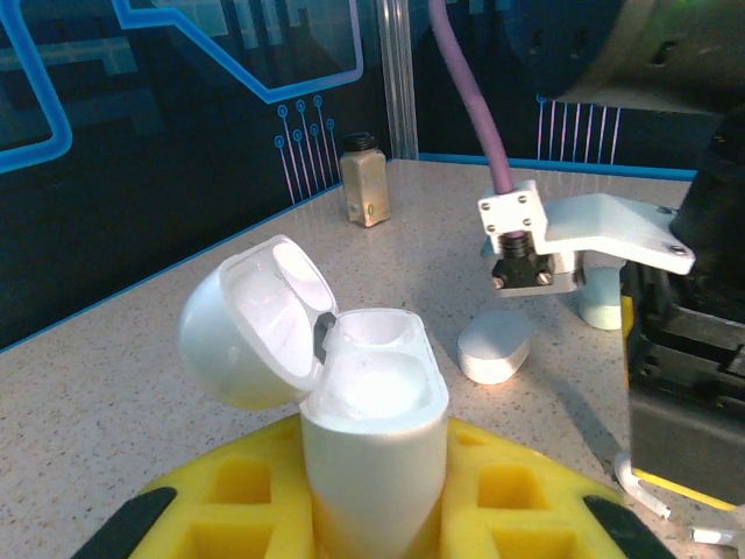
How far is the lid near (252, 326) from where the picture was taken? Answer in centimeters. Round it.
6 centimeters
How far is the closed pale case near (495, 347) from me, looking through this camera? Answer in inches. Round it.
11 inches
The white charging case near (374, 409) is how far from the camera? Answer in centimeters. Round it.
6 centimeters
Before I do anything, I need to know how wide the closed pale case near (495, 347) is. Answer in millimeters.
47 millimeters
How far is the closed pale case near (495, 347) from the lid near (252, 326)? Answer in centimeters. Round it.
25 centimeters
